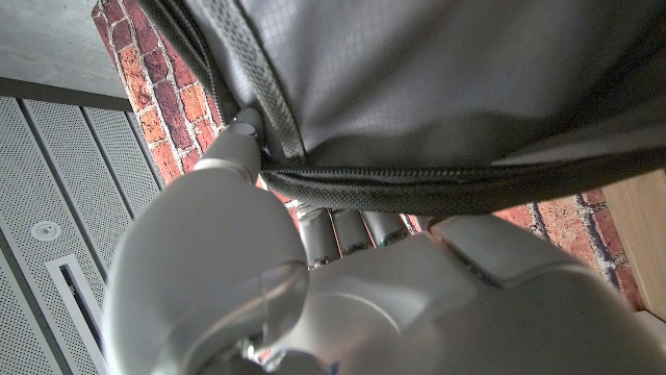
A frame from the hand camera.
Query: Please compare the point at column 497, row 70 and the point at column 67, row 101 and say which is nearer to the camera.
Result: the point at column 497, row 70
Query: Let me know whether the point at column 366, row 52 is farther from the camera than 10 cm. True or false?
Result: false
Query: How far is the point at column 68, row 32 from where the picture was taken? Roughly is fine.
Result: roughly 88 cm
Query: Quick one: depth of the point at column 144, row 180? Roughly is fine.
Result: roughly 126 cm
